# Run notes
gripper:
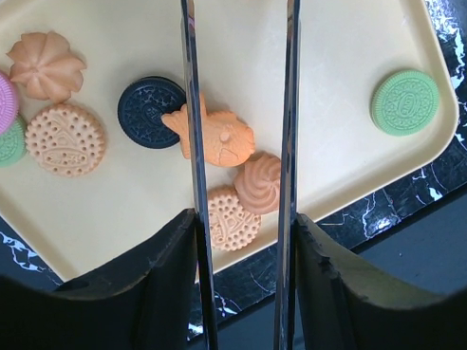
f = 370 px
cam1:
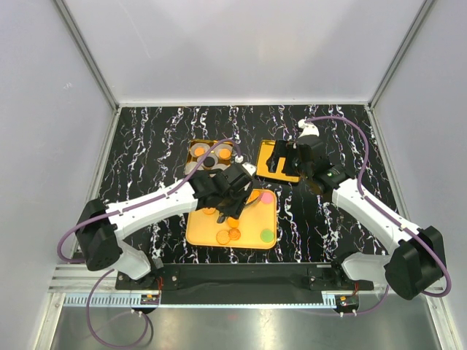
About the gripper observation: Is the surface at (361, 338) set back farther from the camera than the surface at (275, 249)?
nope
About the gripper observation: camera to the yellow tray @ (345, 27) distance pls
22.9 cm
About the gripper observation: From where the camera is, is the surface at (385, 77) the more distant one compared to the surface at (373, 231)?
nope
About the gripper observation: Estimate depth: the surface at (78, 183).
26.3 cm
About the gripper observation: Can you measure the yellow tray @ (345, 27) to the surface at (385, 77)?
4.4 cm
